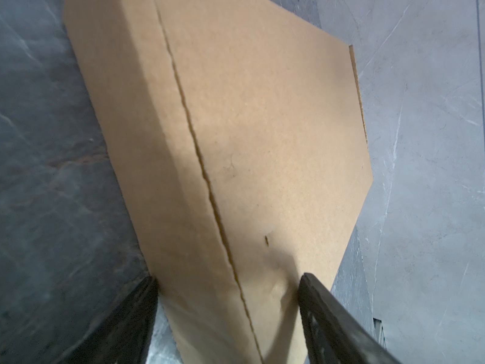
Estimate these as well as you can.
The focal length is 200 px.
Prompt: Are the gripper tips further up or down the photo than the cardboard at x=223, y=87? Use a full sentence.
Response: The gripper tips are further down in the photo.

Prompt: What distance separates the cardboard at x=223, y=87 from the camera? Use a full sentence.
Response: The z-distance from the camera to the cardboard is 2.5 in.

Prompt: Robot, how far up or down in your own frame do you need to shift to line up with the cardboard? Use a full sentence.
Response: Looking through the wrist camera, the vertical separation between the gripper's forward line and the cardboard is 3.2 in up.

